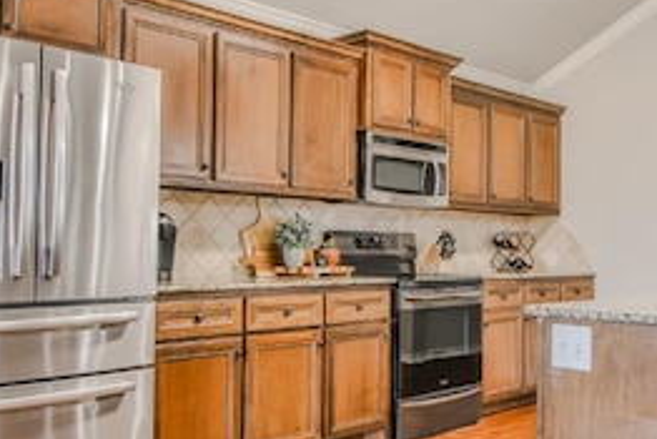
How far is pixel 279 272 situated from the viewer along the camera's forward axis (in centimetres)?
438

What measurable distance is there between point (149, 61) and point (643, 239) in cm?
363

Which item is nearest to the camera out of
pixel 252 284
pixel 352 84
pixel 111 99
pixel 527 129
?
pixel 111 99

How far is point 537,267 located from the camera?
6145mm

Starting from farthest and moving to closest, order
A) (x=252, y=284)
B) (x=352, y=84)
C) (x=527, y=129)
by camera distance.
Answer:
1. (x=527, y=129)
2. (x=352, y=84)
3. (x=252, y=284)

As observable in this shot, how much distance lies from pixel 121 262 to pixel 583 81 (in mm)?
4120

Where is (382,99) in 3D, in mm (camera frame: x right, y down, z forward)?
(334, -720, 4717)

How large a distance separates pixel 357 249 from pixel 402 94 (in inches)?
39.1

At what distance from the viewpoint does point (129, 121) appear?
3.04m

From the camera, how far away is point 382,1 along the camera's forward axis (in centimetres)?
465

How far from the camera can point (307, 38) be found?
440 centimetres

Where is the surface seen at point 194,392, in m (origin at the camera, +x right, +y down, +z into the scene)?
(-0.56, 0.74, 3.47)

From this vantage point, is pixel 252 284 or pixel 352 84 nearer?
pixel 252 284

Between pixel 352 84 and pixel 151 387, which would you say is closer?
pixel 151 387

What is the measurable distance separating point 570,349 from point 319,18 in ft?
10.00

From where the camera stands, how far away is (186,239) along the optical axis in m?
4.18

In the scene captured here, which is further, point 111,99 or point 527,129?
point 527,129

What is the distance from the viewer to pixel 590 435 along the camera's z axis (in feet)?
6.80

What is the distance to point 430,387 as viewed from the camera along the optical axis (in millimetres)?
4431

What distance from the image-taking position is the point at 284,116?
14.1 feet

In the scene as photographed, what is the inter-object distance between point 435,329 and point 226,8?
6.89 ft

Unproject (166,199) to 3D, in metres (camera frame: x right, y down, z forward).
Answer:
(-0.80, -0.10, 4.13)

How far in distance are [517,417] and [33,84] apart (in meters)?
3.50
